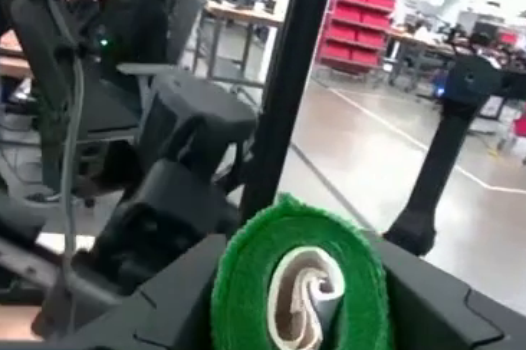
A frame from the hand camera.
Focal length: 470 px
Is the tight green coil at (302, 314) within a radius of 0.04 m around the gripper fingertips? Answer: yes
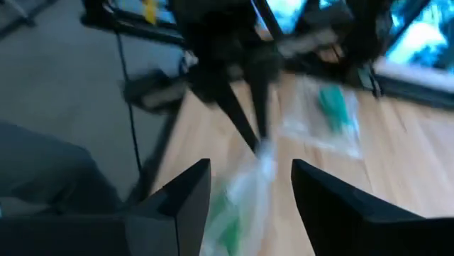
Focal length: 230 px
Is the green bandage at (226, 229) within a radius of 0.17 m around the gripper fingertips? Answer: no
